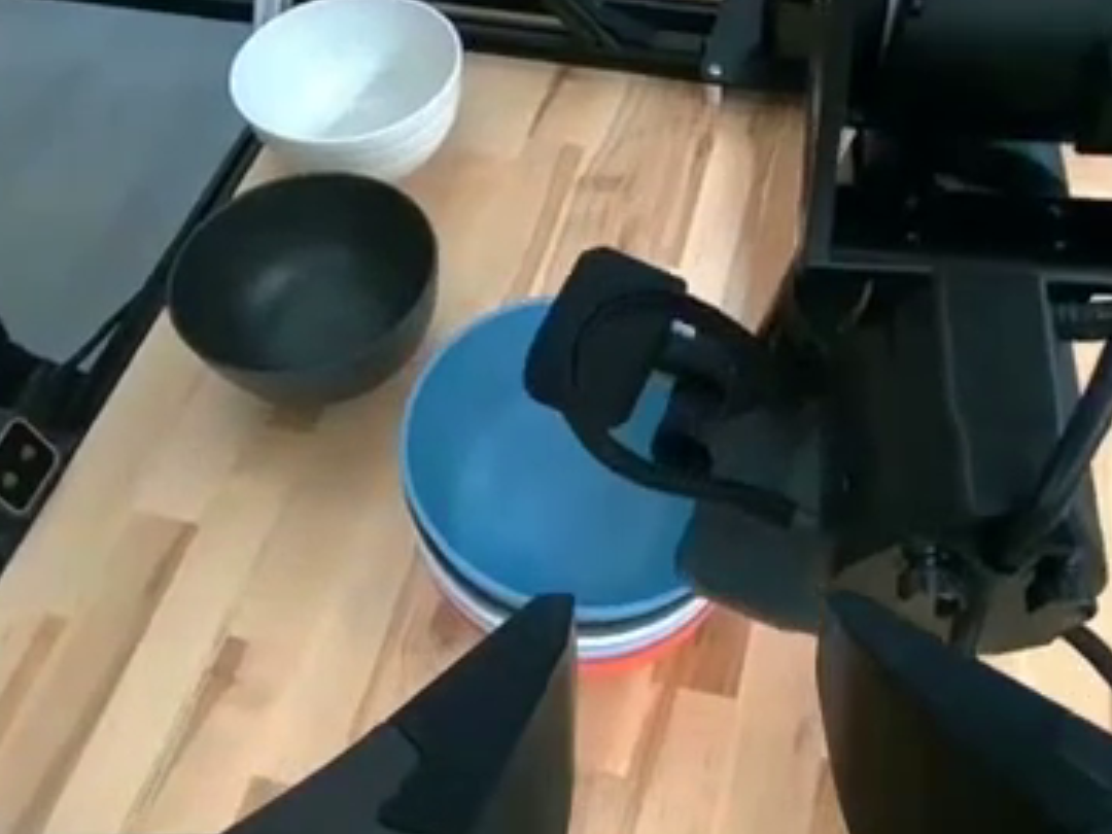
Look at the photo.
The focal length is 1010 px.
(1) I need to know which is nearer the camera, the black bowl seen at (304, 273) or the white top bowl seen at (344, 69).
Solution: black bowl
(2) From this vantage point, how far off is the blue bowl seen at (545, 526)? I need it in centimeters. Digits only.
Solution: 45.6
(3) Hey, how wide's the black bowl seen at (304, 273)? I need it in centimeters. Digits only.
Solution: 14.8
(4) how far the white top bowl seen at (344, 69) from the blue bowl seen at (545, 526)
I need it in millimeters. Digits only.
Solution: 424
